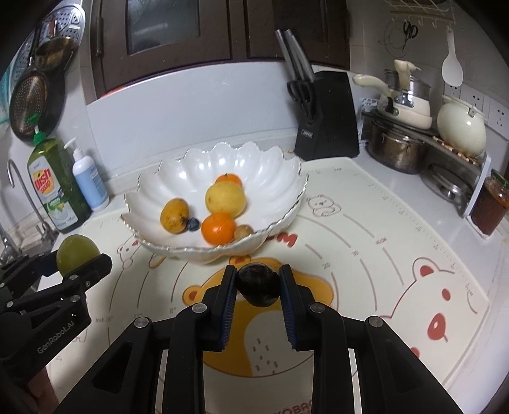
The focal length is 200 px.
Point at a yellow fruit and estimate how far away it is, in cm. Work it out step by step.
Position in the image: (223, 196)
Edges: (206, 193), (246, 202)
Apparent span = √((246 - 206)² + (202 - 193)²) = 41 px
True span ≈ 5.8 cm
Distance = focal length × true span / apparent span = 200 × 5.8 / 41 = 28.3 cm
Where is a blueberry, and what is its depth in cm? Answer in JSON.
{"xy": [193, 223], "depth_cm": 27.4}
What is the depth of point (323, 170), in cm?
41.9
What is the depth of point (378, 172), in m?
0.418
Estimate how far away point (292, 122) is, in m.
0.482
